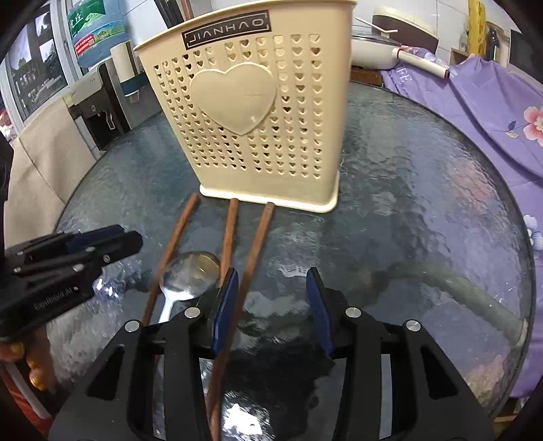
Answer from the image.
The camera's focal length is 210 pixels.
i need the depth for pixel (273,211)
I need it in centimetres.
Roughly 17.9 cm
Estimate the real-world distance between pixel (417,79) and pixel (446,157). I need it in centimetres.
Roughly 46.4 cm
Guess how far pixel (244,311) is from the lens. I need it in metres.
Roughly 0.131 m
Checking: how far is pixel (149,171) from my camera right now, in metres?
Roughly 0.258 m
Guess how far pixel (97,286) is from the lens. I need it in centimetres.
Roughly 15.2 cm
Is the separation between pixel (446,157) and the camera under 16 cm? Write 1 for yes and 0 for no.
0
